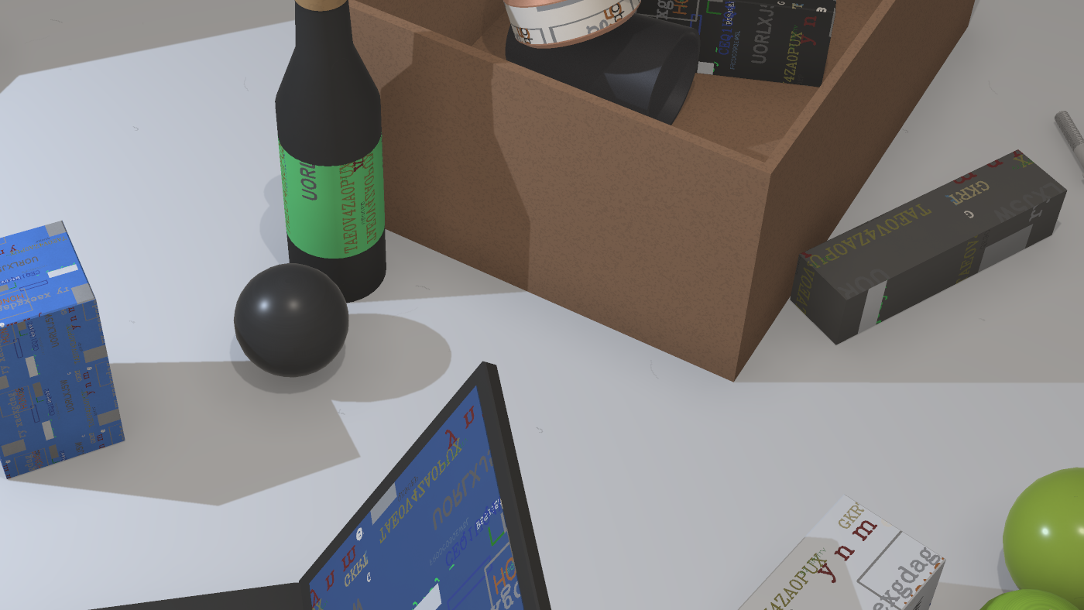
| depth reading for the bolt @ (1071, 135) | 124 centimeters. |
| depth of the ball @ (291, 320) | 103 centimeters. |
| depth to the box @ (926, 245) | 111 centimeters. |
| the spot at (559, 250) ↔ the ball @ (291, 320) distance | 17 centimeters. |
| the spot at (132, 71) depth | 126 centimeters. |
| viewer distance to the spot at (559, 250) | 109 centimeters. |
